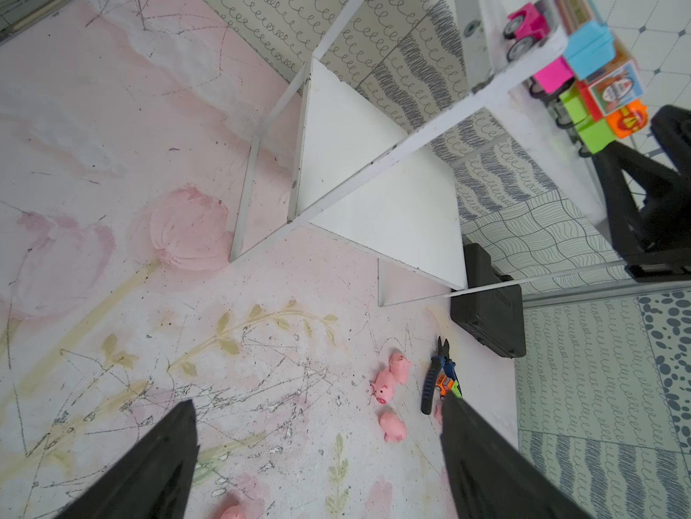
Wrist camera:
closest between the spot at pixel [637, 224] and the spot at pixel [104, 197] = the spot at pixel [637, 224]
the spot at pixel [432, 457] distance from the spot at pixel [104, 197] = 0.622 m
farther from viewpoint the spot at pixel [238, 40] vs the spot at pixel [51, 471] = the spot at pixel [238, 40]
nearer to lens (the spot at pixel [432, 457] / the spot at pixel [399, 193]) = the spot at pixel [399, 193]
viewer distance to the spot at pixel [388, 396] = 0.468 m
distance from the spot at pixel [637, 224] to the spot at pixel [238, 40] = 0.563 m
